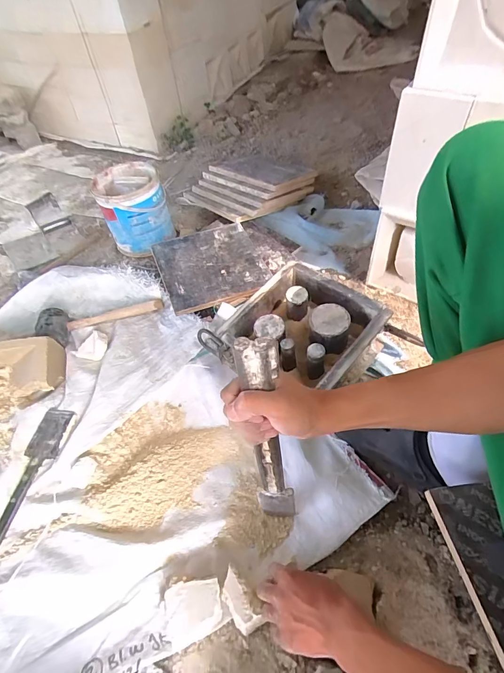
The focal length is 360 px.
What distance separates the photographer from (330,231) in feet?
3.254

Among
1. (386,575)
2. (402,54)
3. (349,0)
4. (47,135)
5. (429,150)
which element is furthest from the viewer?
(349,0)

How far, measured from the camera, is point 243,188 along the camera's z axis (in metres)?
1.006

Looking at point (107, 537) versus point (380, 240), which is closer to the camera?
point (107, 537)

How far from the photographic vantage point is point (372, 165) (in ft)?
3.958

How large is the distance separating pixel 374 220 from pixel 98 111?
1.063m

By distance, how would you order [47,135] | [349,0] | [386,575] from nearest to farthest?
[386,575]
[47,135]
[349,0]

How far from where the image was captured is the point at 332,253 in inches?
37.27

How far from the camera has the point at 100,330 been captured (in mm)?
832

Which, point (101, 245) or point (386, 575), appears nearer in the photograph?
point (386, 575)

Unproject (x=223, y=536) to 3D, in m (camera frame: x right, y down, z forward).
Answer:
(-0.045, 0.319, 0.569)

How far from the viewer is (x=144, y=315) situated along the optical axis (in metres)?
0.863

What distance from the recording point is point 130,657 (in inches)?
18.52

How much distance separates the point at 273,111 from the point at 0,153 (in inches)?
43.75

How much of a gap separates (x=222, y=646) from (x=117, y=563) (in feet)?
0.627

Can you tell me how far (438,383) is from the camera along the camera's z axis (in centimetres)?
33.1

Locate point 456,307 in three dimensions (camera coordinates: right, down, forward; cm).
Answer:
(22.6, -3.2, 39.4)

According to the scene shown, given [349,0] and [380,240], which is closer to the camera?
[380,240]

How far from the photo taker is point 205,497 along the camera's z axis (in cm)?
60.6

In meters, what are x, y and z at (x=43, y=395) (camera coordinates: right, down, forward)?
(-0.434, 0.123, 0.739)

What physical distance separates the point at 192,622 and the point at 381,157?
1.354 m

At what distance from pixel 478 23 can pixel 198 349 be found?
679 millimetres

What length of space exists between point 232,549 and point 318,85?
6.530 feet
